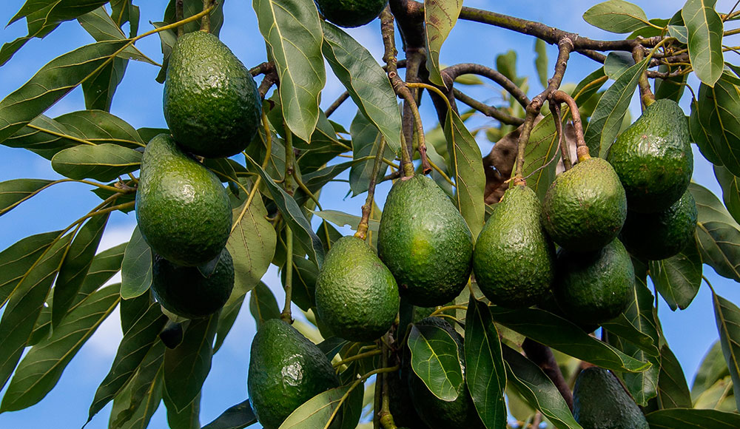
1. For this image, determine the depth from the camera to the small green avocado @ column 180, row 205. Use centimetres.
84.1 centimetres.
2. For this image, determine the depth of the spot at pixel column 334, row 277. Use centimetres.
86.7 centimetres.
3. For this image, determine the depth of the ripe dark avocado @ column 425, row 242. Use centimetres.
86.7 centimetres.
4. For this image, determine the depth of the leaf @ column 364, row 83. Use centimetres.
92.5 centimetres.
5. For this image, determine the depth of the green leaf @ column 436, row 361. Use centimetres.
89.1 centimetres.
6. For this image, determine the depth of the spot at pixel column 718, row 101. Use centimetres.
103.5 centimetres.
